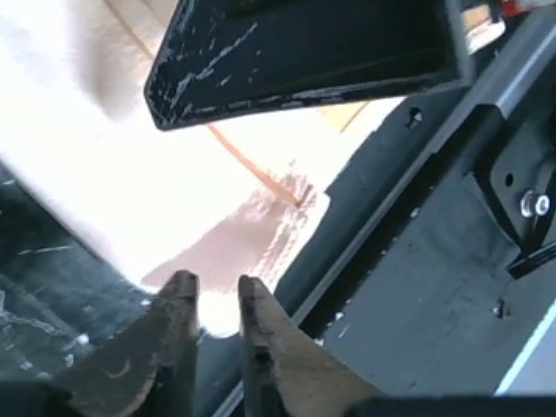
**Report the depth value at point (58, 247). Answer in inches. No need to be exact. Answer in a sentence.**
Relative to the camera, point (58, 247) sits at a depth of 7 inches.

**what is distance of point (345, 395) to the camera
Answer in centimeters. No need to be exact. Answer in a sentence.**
Relative to the camera, point (345, 395) sits at a depth of 8 centimeters.

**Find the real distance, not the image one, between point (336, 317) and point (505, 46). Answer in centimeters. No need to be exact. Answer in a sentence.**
Point (336, 317) and point (505, 46) sit about 16 centimeters from each other.

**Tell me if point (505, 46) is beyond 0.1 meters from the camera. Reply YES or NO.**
YES

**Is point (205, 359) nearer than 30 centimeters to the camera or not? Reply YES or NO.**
YES

